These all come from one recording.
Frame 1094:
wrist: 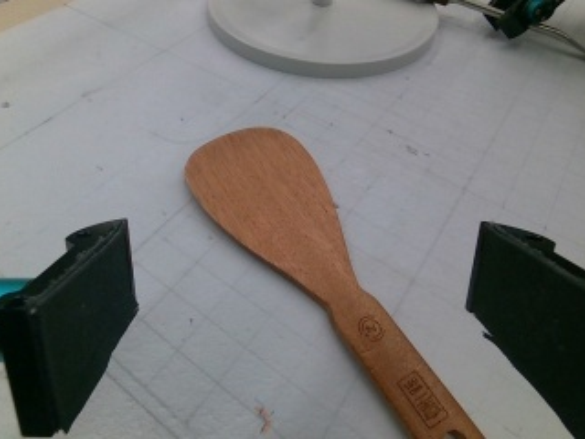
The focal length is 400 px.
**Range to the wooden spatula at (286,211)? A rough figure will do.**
22 centimeters

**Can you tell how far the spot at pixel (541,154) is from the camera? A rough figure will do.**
28 centimeters

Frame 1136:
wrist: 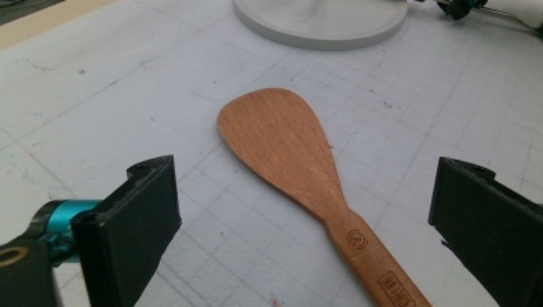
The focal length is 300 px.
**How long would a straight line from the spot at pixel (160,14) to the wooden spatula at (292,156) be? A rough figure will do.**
25 centimeters

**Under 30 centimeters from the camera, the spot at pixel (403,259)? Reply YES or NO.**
YES

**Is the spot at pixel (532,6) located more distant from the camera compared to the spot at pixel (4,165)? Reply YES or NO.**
YES

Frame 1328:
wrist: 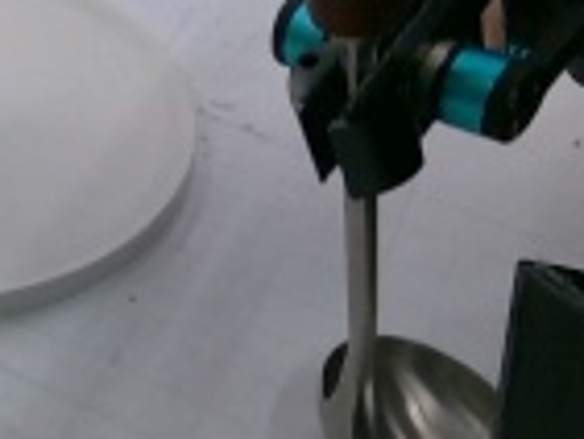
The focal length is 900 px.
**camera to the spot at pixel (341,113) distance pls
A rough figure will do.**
17 centimeters

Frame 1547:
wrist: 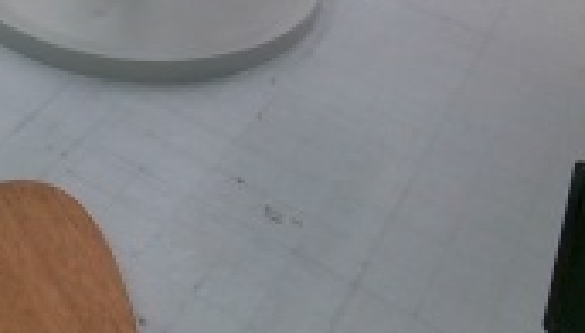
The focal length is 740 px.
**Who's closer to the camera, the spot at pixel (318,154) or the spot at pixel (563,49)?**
the spot at pixel (318,154)

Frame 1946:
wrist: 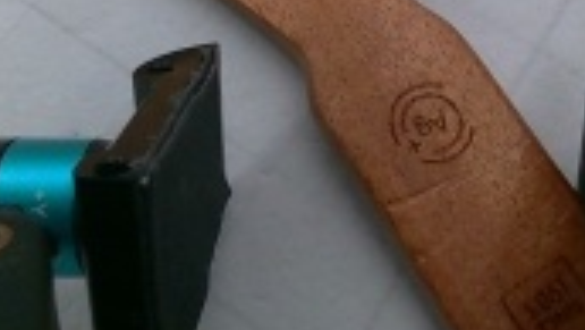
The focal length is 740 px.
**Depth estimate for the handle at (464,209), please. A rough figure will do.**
9 centimeters

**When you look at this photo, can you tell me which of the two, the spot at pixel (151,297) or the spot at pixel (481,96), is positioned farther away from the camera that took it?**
the spot at pixel (481,96)

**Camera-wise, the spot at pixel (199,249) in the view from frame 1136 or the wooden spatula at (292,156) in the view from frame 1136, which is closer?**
the spot at pixel (199,249) in the view from frame 1136

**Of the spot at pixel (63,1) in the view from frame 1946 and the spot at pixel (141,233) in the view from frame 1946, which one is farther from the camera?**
the spot at pixel (63,1) in the view from frame 1946

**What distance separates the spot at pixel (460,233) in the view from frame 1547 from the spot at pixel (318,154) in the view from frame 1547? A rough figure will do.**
7 centimeters

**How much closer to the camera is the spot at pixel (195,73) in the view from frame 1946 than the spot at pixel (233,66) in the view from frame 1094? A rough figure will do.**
22 centimeters

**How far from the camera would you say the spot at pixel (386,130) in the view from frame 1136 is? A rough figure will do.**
24 centimeters

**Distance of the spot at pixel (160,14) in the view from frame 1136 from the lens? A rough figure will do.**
35 centimeters

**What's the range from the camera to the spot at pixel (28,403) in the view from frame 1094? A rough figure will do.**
6 centimeters

